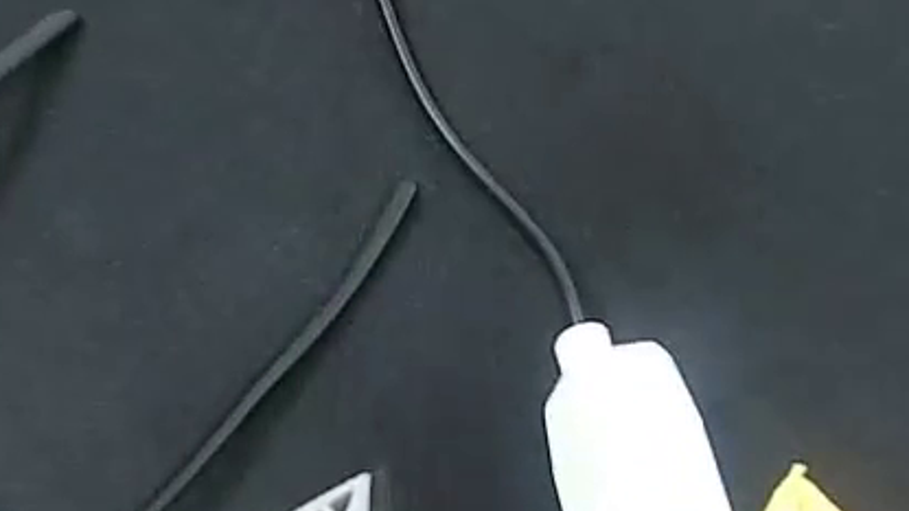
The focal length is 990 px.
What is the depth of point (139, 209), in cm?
19.7
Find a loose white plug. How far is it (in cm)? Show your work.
Location: (640, 496)
Endpoints: (561, 506), (716, 465)
Span in the image = √((716 - 561)² + (506 - 465)²) = 160 px
Actual span ≈ 2.8 cm
Distance from the camera = focal length · actual span / span in the image = 990 · 2.8 / 160 = 17.3 cm
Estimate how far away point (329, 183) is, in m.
0.203
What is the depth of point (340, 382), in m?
0.189
